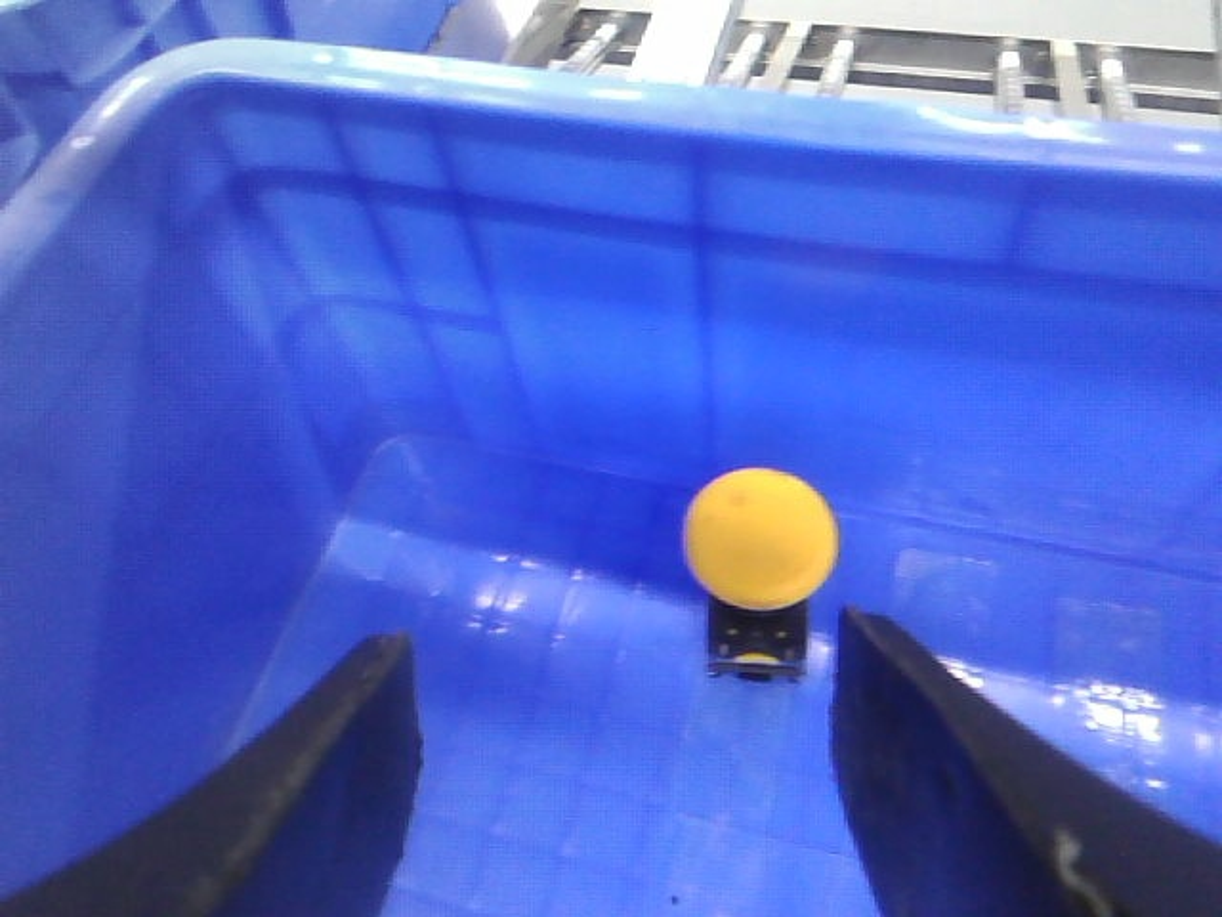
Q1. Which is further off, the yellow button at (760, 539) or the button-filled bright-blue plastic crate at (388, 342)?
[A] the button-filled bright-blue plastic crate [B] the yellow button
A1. A

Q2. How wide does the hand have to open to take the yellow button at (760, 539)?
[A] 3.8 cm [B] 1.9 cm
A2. A

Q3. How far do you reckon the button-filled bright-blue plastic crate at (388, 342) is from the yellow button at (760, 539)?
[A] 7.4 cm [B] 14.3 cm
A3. B

